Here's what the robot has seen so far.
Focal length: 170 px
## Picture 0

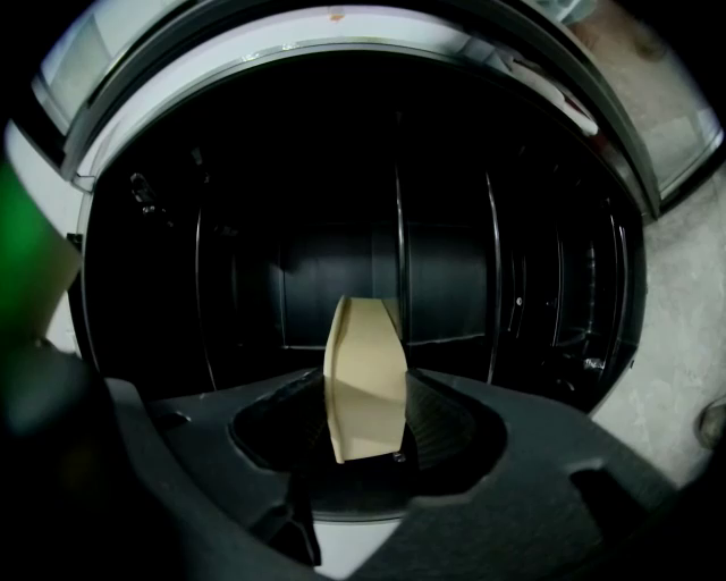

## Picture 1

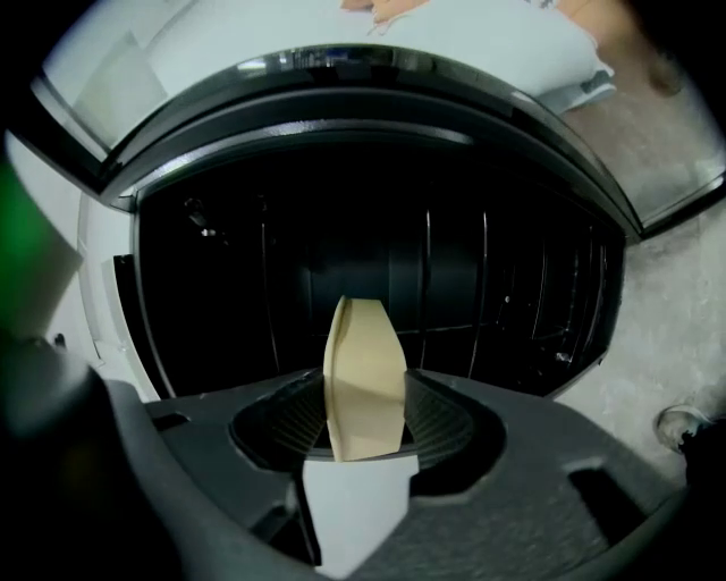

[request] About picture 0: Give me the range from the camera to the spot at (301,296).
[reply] The depth is 34.6 centimeters.
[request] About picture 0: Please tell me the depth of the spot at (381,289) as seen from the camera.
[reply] About 34.5 centimeters.
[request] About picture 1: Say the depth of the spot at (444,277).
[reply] It's 40.3 centimeters away.
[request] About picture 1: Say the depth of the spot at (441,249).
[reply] Around 38.8 centimeters.
